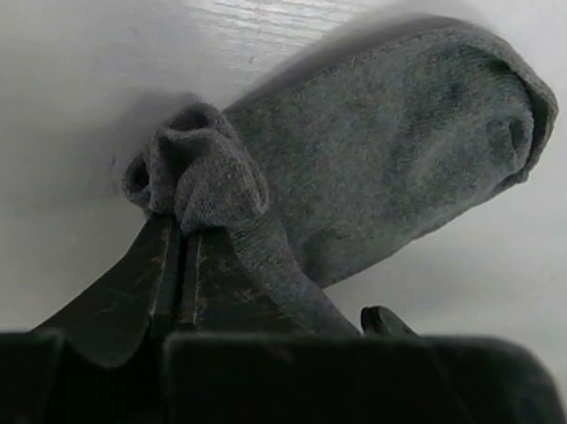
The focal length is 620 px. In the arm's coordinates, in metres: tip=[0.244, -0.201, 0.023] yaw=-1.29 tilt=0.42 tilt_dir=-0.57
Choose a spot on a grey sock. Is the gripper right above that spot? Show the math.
Grey sock: at (401, 135)
Spot straight below the gripper: (172, 183)
Error right in the picture ≈ 0.063 m
Error up in the picture ≈ 0.005 m
Picture right, in the arm's axes = (cos(yaw), sin(yaw)) = (cos(-1.29), sin(-1.29)) = (0.277, -0.961)
Picture up, in the arm's axes = (-sin(yaw), cos(yaw)) = (0.961, 0.277)
Move = error right · picture right + error up · picture up = 0.063 · (0.277, -0.961) + 0.005 · (0.961, 0.277) = (0.022, -0.059) m
New position = tip + move = (0.244, -0.201) + (0.022, -0.059) = (0.266, -0.260) m
Length of the move = √(0.022² + (-0.059)²) = 0.063 m
Lined up (within 0.02 m)? 0.063 ≥ 0.02, so no
